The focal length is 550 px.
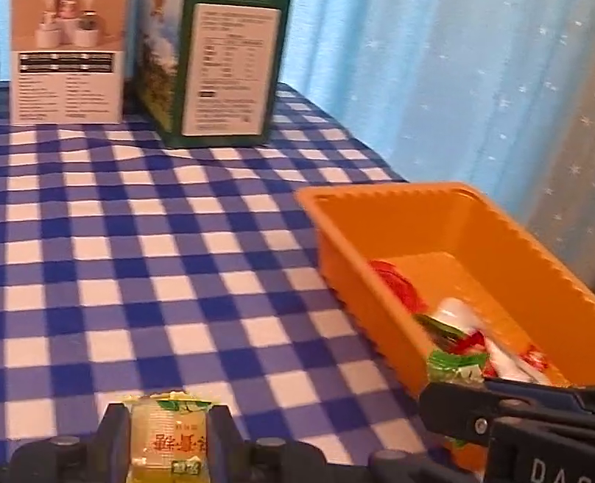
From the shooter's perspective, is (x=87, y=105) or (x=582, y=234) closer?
(x=87, y=105)

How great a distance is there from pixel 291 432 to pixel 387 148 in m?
0.813

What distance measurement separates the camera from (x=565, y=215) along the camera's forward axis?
1.227 m

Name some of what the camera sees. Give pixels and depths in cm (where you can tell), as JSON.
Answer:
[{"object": "green box", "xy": [223, 58], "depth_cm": 56.5}, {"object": "bin", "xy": [341, 231]}, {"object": "white box", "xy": [68, 47], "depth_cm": 55.9}, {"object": "yellow-wrapped candy", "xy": [169, 459], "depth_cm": 12.8}]

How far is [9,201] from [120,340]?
197mm

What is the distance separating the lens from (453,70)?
0.963m

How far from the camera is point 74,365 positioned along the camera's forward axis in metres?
0.322

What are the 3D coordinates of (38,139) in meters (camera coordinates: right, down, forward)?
(-0.282, -0.119, 0.558)

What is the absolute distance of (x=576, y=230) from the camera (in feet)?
3.994

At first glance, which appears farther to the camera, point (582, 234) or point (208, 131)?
point (582, 234)

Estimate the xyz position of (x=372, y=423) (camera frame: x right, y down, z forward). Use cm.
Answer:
(5.3, 11.7, 34.8)

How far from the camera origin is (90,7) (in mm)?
544

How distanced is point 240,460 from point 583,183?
129.7 centimetres

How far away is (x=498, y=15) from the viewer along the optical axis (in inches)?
35.54

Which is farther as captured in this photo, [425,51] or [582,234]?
[582,234]

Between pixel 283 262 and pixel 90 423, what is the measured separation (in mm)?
228

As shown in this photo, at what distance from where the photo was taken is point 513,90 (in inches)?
40.01

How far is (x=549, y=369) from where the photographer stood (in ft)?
1.431
